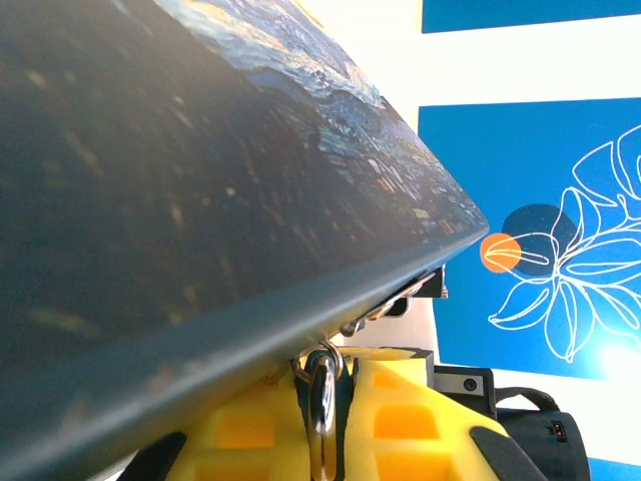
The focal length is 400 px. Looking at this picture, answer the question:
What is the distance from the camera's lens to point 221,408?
0.07 m

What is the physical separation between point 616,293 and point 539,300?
0.10 metres

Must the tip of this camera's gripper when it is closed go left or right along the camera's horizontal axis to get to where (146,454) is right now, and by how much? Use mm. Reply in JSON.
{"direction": "left", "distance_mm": 27}

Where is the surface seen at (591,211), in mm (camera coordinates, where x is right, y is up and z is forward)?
(399, 41, 575)

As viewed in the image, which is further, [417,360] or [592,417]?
[592,417]

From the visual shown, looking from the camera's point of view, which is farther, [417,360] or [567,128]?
[567,128]

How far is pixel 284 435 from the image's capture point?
0.06m

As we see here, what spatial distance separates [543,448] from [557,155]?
491 millimetres

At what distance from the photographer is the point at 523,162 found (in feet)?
1.95

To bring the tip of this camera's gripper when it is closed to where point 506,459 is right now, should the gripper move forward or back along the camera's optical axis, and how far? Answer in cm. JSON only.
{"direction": "back", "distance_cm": 3.8}

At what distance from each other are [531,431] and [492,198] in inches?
17.55

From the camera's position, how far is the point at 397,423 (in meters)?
0.07

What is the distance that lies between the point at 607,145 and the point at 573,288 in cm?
21.3

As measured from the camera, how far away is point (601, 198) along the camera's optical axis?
1.872ft

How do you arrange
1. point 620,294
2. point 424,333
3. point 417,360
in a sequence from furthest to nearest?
point 620,294 > point 424,333 > point 417,360

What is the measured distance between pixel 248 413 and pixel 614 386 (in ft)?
2.32

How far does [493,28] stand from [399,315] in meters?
0.57

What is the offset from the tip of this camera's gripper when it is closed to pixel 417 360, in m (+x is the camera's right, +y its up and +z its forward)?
(0.035, -0.011, 0.058)

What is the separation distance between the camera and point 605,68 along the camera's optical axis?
1.828 feet

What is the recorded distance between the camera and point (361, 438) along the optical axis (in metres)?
0.06

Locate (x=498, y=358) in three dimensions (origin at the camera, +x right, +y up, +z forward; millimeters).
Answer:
(284, -189, 627)

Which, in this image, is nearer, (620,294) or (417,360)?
(417,360)

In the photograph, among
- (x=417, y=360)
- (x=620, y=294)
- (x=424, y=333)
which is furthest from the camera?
(x=620, y=294)

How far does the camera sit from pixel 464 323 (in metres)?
0.64

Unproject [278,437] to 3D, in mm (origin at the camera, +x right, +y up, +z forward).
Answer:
(-7, -31, 62)

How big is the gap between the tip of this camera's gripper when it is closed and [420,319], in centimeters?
13.1

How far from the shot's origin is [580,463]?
0.21m
